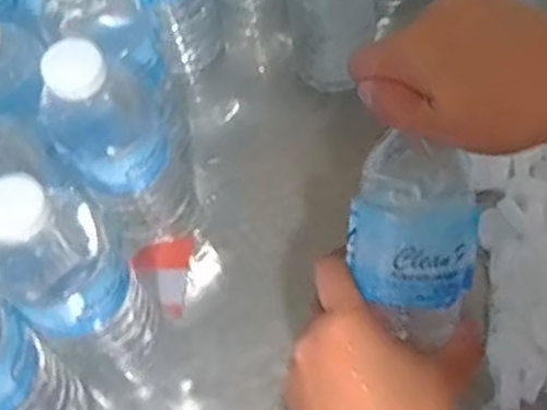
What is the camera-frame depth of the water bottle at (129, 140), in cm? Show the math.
Edge pixels: (47, 48), (196, 229)
True size across the line of sight ~ 14.7 cm
Size in the image = sqrt((196 - 47)**2 + (229 - 48)**2) = 234 px
Focal length ~ 800 px
Distance = focal length * true size / size in the image = 800 * 14.7 / 234 = 50.3 cm
